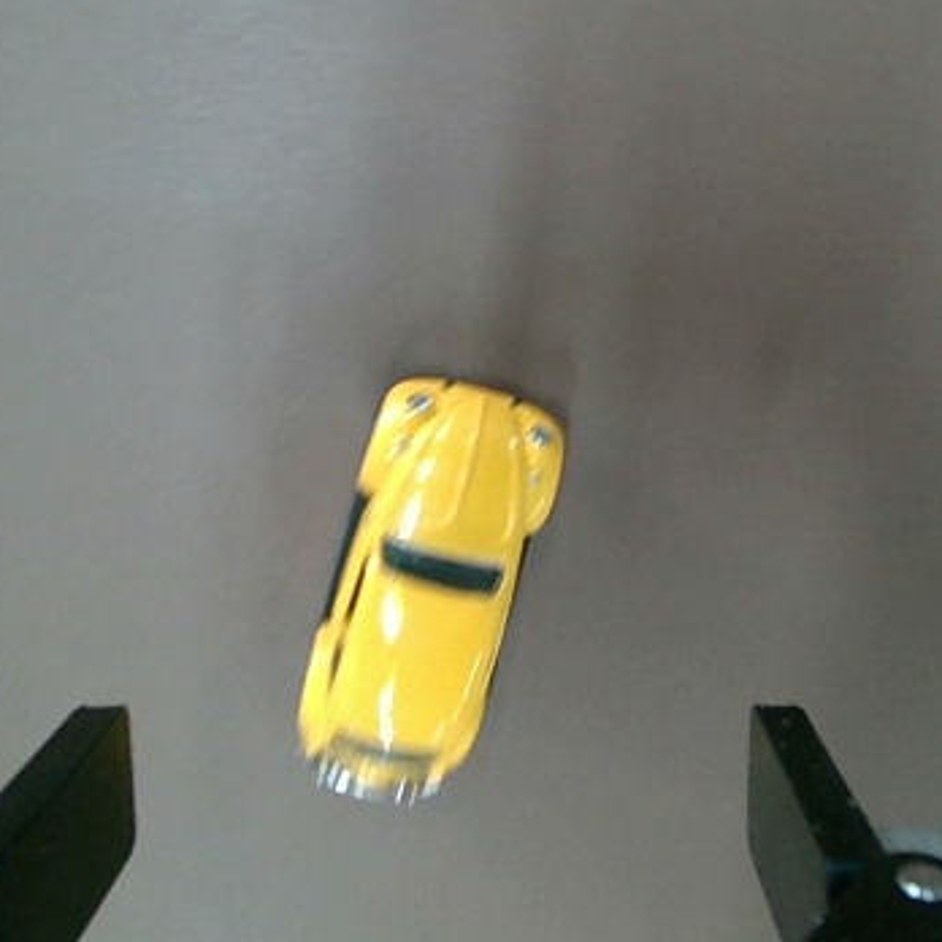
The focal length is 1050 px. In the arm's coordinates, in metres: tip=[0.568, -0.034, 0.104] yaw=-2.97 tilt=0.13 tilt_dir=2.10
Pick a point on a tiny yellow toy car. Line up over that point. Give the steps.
Tiny yellow toy car: at (461, 461)
Where the gripper would land: (447, 525)
Error right in the picture ≈ 0.004 m
Error up in the picture ≈ 0.015 m
Picture right, in the arm's axes = (cos(yaw), sin(yaw)) = (cos(-2.97), sin(-2.97)) = (-0.985, -0.171)
Picture up, in the arm's axes = (-sin(yaw), cos(yaw)) = (0.171, -0.985)
Move = error right * picture right + error up * picture up = 0.004 * (-0.985, -0.171) + 0.015 * (0.171, -0.985) = (-0.001, -0.015) m
New position = tip + move = (0.568, -0.034) + (-0.001, -0.015) = (0.567, -0.049) m
Distance to move = sqrt((-0.001)^2 + (-0.015)^2) = 0.015 m
Lined up before moving (within 0.02 m)? 0.015 < 0.02, so yes
